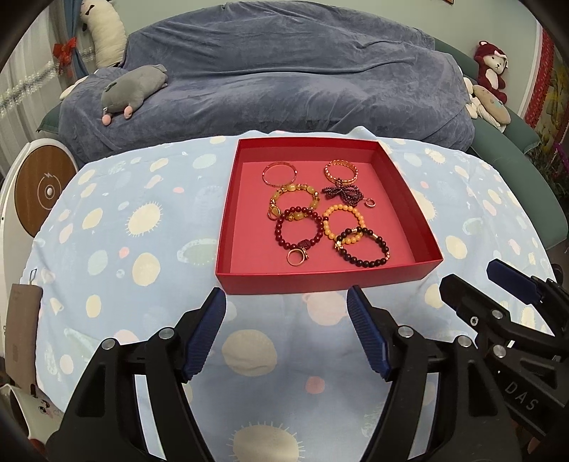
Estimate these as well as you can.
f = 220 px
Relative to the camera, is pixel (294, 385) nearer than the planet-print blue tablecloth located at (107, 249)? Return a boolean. True
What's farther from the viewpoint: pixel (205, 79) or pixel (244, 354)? Pixel (205, 79)
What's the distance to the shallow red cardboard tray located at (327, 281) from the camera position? About 205 mm
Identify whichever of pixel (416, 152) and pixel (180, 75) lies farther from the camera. Pixel (180, 75)
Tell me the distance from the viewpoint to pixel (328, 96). About 759 mm
